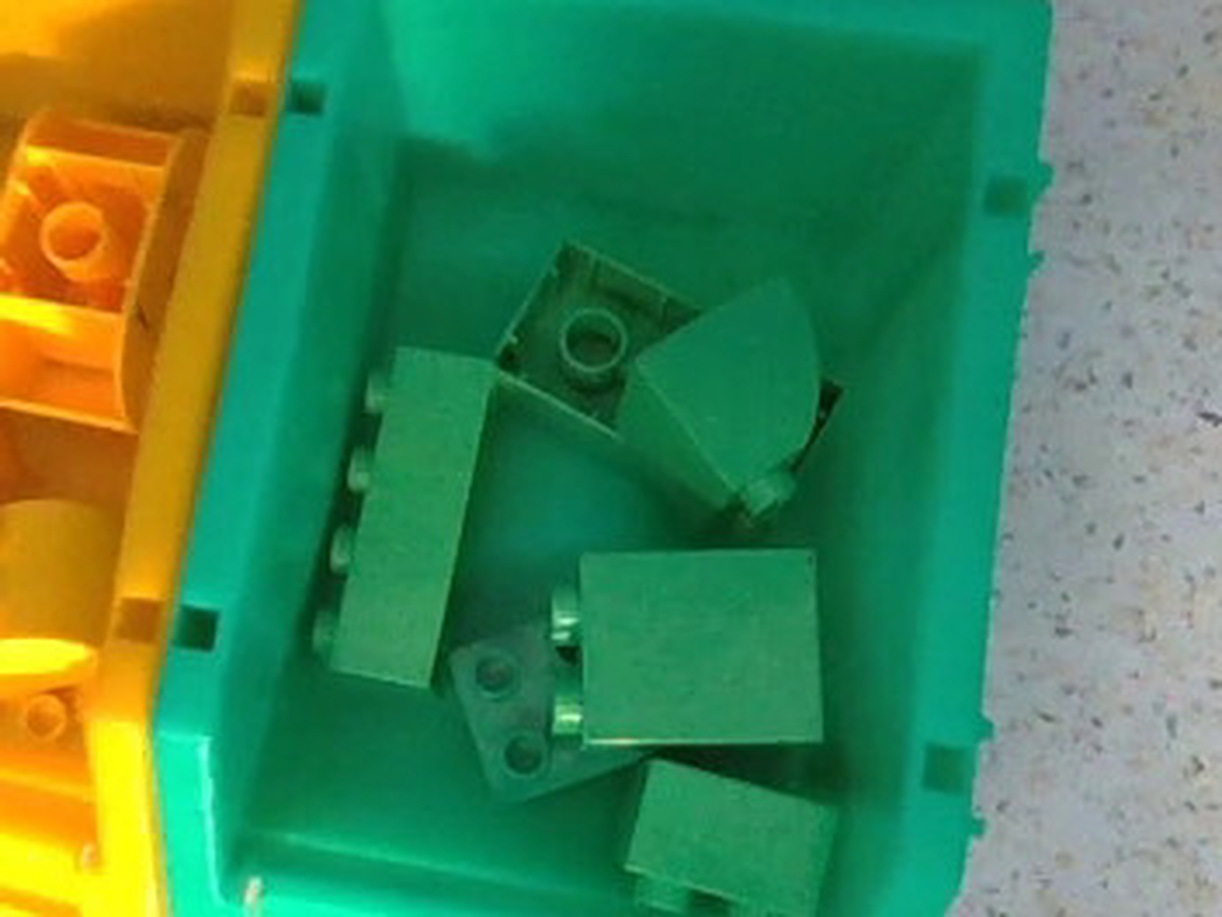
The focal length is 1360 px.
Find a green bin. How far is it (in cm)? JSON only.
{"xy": [675, 46], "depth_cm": 22.8}
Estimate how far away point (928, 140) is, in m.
0.231
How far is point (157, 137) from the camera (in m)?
0.280
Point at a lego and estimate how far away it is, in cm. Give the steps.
Location: (696, 647)
Edges: (581, 651), (817, 645)
Apparent size = sqrt((817 - 581)^2 + (651 - 645)^2) = 236 px
True size: about 3.8 cm
Distance from the camera = focal length * true size / apparent size = 1360 * 3.8 / 236 = 21.9 cm
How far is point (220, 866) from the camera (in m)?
0.227
